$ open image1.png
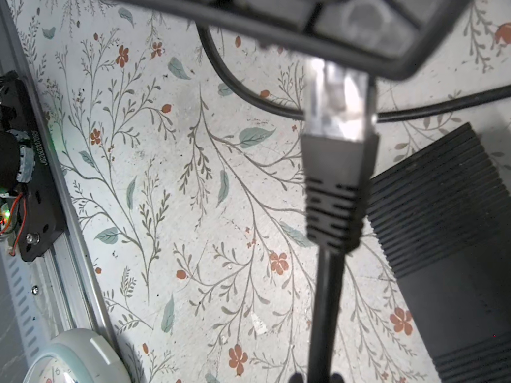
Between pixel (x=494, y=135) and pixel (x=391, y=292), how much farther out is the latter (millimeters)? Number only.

24

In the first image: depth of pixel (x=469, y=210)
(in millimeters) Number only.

140

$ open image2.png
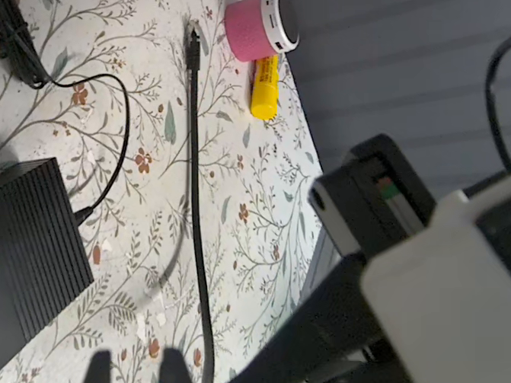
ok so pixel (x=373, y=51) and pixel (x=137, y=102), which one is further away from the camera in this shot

pixel (x=373, y=51)

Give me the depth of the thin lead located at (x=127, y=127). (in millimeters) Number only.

349

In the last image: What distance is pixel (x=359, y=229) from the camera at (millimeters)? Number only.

171

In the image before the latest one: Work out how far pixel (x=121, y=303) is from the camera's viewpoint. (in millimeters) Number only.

320

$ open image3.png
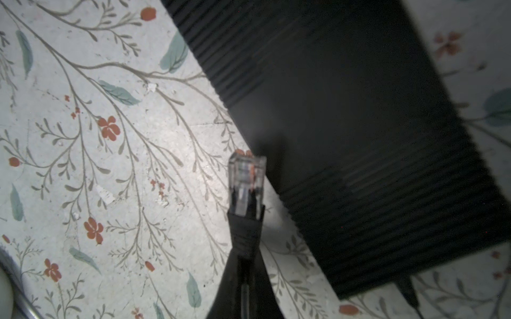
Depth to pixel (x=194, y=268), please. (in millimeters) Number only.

120

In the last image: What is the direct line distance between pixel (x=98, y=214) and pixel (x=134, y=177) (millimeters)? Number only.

44

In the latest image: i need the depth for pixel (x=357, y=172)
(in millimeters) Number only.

65

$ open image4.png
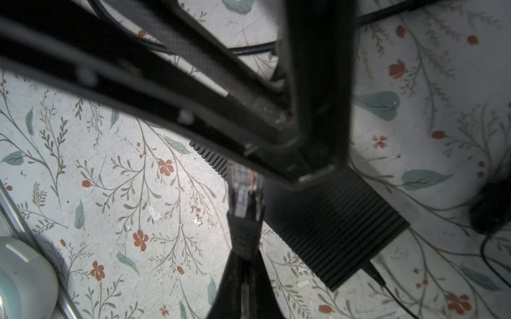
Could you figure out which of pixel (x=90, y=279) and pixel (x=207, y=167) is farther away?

pixel (x=90, y=279)

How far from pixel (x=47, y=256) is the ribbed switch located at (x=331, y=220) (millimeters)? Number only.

295

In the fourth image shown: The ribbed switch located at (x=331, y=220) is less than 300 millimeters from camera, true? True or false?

True.

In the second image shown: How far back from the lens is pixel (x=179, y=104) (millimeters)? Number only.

419

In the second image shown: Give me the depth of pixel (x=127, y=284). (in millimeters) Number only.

337

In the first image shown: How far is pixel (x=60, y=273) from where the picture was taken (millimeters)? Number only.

376

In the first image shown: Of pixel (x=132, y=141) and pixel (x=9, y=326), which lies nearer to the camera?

pixel (x=132, y=141)

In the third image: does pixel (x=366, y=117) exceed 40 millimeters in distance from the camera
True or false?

True.

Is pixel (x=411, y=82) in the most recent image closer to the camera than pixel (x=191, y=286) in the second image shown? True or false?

True.

